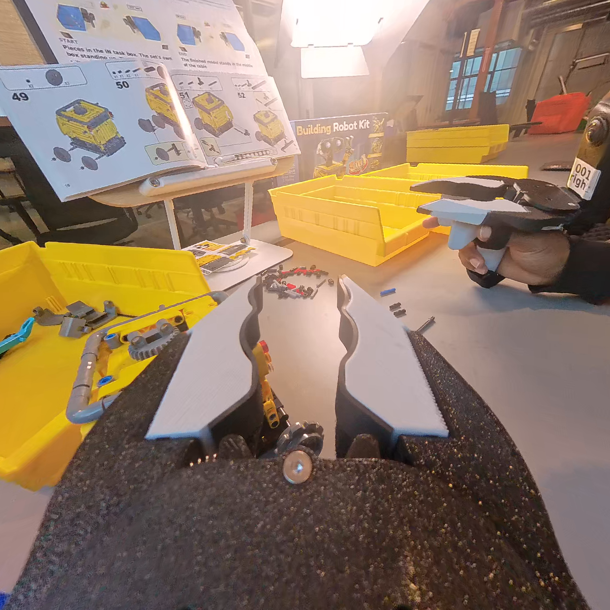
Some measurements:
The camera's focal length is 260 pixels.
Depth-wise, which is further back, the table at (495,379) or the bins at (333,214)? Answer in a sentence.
Looking at the table at (495,379) and the bins at (333,214), the one further back is the bins.
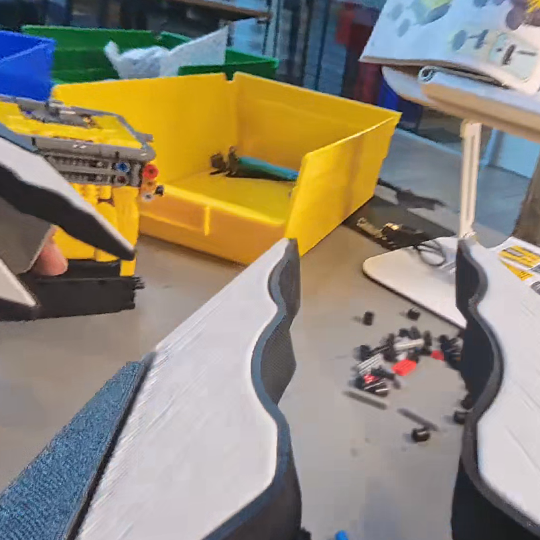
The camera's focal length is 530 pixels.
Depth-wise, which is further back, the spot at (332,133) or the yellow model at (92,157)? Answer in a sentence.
Looking at the spot at (332,133) and the yellow model at (92,157), the one further back is the spot at (332,133).
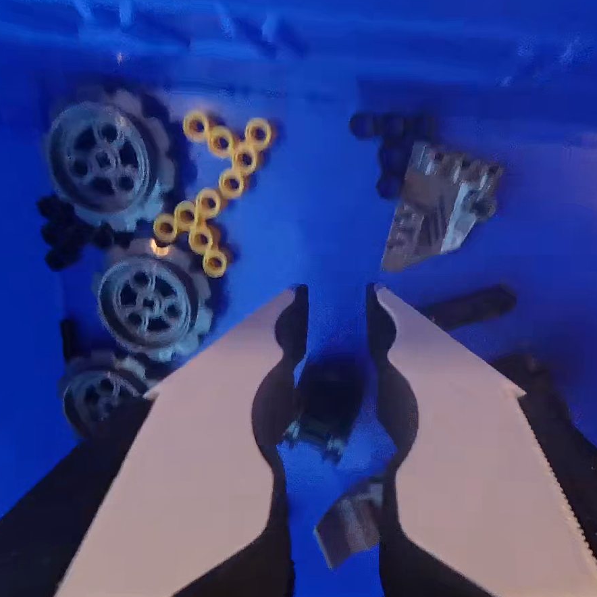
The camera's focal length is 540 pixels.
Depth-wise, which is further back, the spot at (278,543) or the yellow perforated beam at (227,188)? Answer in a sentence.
Looking at the spot at (278,543) and the yellow perforated beam at (227,188), the one further back is the yellow perforated beam at (227,188).
